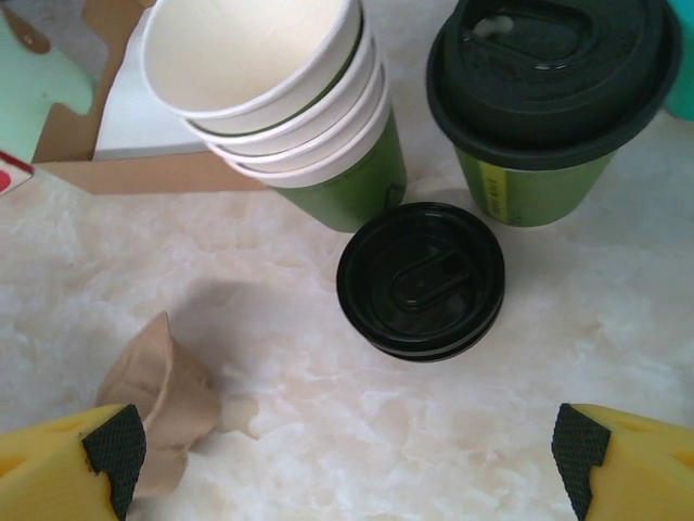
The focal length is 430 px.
### Is the brown pulp cup carrier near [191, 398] closer to the right or left edge of the photo?
left

### If the camera were pointing due south, would the brown pulp cup carrier be west or east of the round black lid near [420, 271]?
east

### From the wrist camera's view, which side of the round black lid faces away from the gripper: right or left?
right

